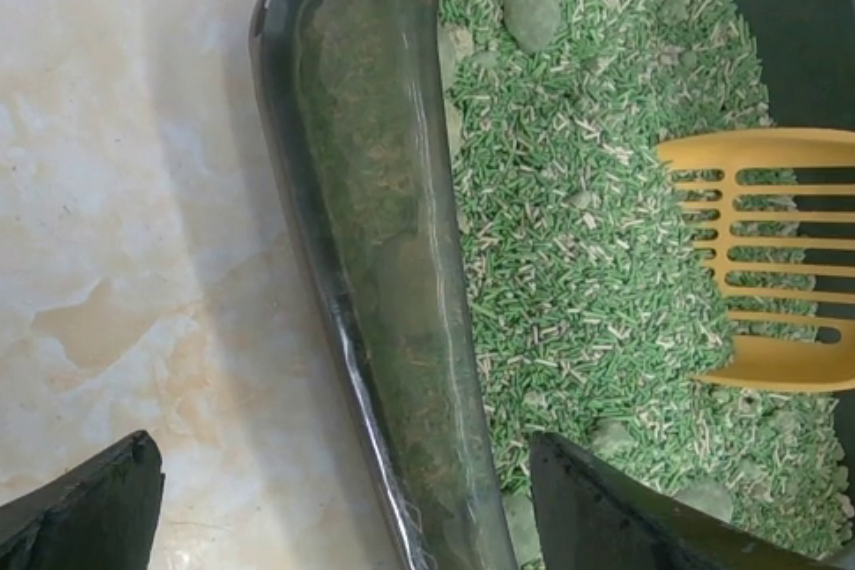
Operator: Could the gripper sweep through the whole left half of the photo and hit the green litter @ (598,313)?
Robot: no
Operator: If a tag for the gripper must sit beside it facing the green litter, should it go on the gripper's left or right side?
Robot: right
